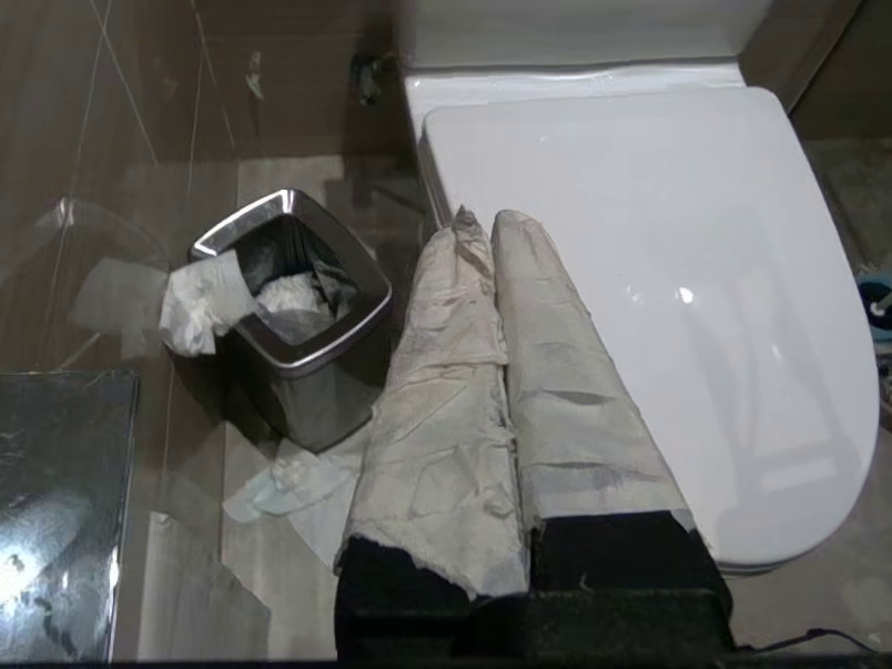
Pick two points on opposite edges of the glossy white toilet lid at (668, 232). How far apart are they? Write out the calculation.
Real size ≈ 45.0 cm
Endpoints: (561, 100), (865, 477)
Size in pixels = √((865 − 561)² + (477 − 100)²) = 484 px
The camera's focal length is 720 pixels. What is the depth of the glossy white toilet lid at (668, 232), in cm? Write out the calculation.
Depth = focal length × real size ÷ size in pixels = 720 × 45.0 ÷ 484 = 66.9 cm
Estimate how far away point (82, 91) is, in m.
0.560
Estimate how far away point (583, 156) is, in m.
0.731
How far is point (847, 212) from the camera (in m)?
1.245
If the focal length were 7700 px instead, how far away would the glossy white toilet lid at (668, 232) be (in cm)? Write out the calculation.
Depth = focal length × real size ÷ size in pixels = 7700 × 45.0 ÷ 484 = 715.9 cm
